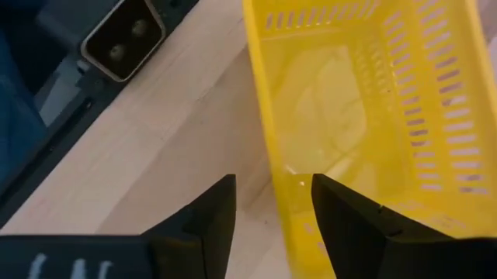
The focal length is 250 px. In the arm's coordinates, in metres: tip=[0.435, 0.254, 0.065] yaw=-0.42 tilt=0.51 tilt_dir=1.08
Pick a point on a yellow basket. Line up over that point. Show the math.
Yellow basket: at (373, 116)
Going straight down, the gripper lands at: (262, 182)
Gap right in the image ≈ 0.075 m
Gap up in the image ≈ 0.043 m
Image right, in the arm's axes = (cos(yaw), sin(yaw)) = (cos(-0.42), sin(-0.42)) = (0.913, -0.408)
Image up, in the arm's axes = (-sin(yaw), cos(yaw)) = (0.408, 0.913)
Move = gap right × image right + gap up × image up = 0.075 × (0.913, -0.408) + 0.043 × (0.408, 0.913) = (0.086, 0.009) m
Goal = tip + move = (0.435, 0.254) + (0.086, 0.009) = (0.521, 0.263) m
Distance to move = √(0.086² + 0.009²) = 0.086 m
Lined up before the move (within 0.02 m)? 0.086 ≥ 0.02, so no
